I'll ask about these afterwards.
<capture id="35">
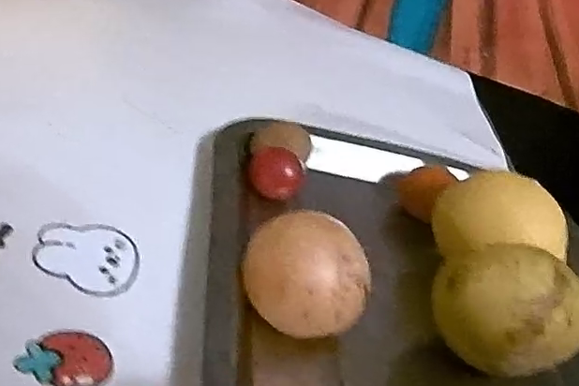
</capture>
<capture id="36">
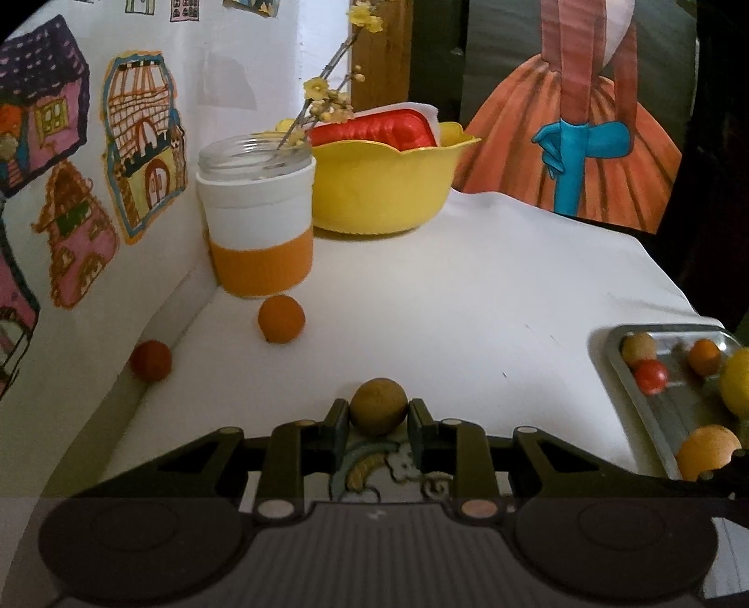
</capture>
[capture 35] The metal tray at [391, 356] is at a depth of 0.260 m.
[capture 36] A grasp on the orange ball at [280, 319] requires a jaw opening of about 0.029 m.
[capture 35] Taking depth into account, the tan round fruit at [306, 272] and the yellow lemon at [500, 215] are 0.095 m apart.
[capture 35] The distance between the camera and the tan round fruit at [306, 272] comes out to 0.240 m.
